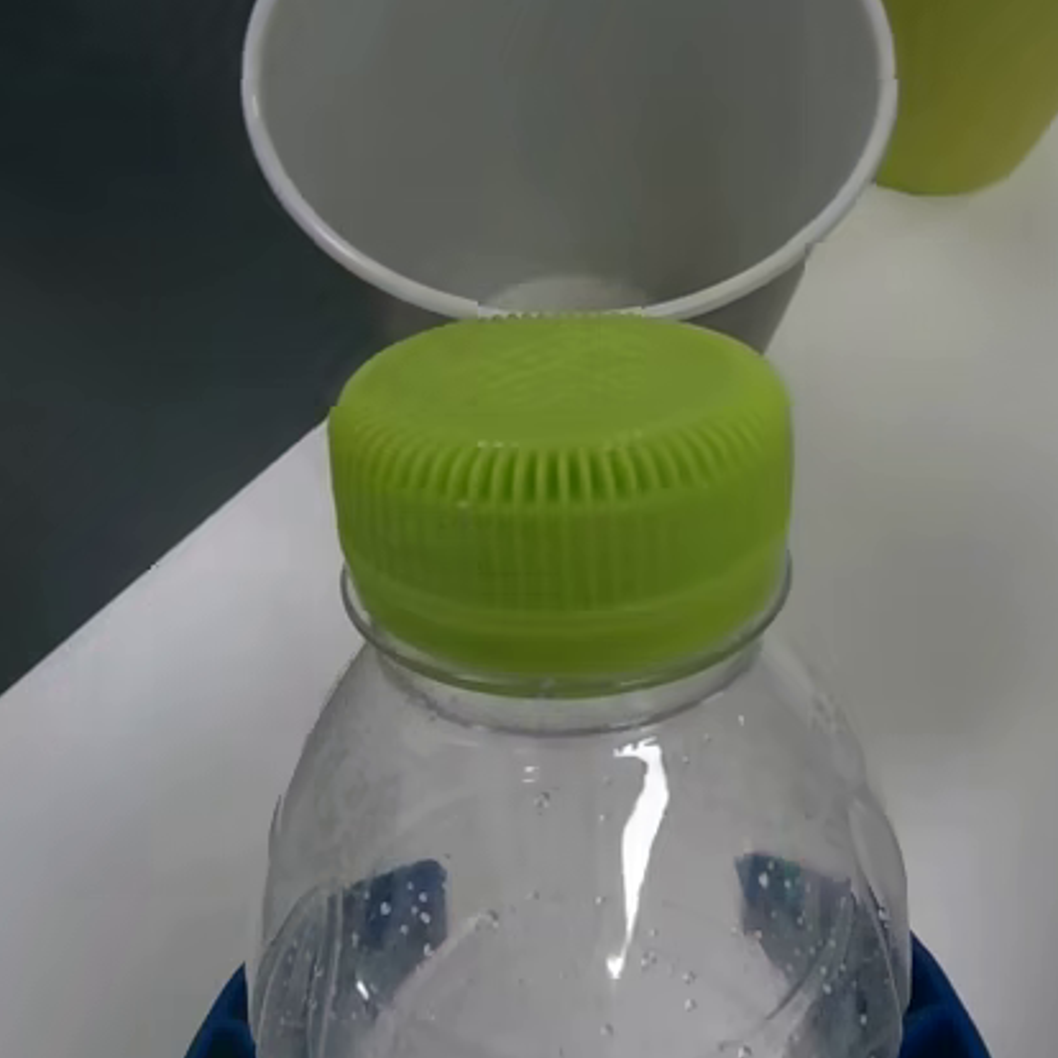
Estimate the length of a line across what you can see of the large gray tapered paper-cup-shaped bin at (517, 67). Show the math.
True size ~ 20.4 cm
Opposite edges: (246, 63), (892, 96)
Apparent size = sqrt((892 - 246)**2 + (96 - 63)**2) = 647 px
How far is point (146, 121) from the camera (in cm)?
148.6
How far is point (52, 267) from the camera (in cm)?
141.3
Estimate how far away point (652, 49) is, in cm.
42.0
